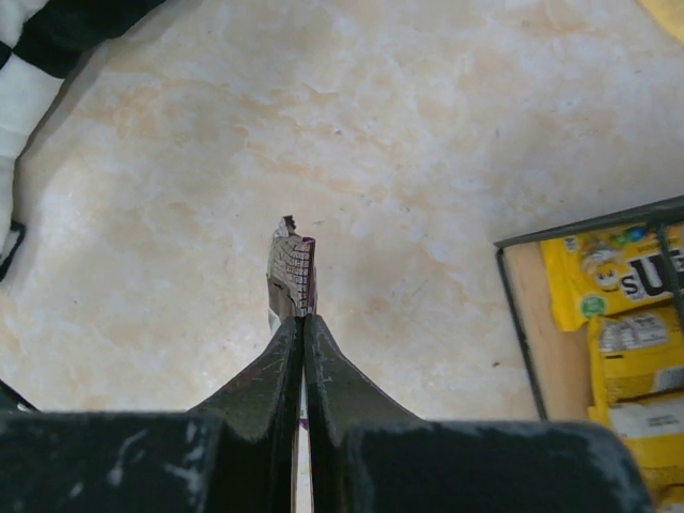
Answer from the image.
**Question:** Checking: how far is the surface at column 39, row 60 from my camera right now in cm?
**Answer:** 28.0 centimetres.

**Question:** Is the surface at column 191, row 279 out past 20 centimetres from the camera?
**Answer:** Yep.

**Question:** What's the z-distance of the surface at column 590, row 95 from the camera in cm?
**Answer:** 34.1 centimetres.

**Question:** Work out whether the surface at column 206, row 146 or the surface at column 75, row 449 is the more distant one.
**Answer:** The surface at column 206, row 146.

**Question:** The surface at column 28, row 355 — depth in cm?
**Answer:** 32.0 centimetres.

